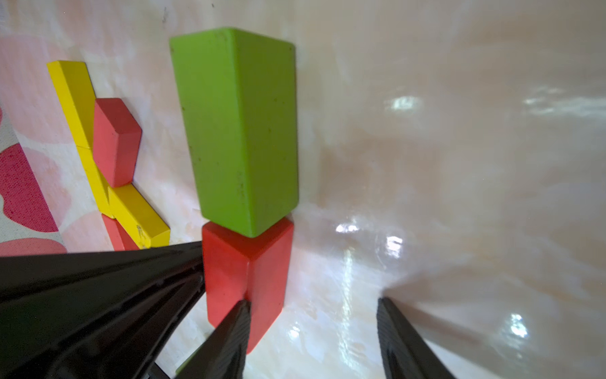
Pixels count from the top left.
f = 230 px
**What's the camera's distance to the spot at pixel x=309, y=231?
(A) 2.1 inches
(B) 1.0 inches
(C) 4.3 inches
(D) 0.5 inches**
(C) 4.3 inches

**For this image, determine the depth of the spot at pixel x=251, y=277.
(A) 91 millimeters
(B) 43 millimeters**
(A) 91 millimeters

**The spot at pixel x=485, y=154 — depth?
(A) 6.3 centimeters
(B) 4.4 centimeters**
(A) 6.3 centimeters

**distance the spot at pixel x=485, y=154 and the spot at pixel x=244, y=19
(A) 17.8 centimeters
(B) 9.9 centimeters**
(B) 9.9 centimeters

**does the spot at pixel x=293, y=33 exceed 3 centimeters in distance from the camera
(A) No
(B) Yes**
(B) Yes

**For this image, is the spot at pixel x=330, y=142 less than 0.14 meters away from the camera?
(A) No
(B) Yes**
(B) Yes

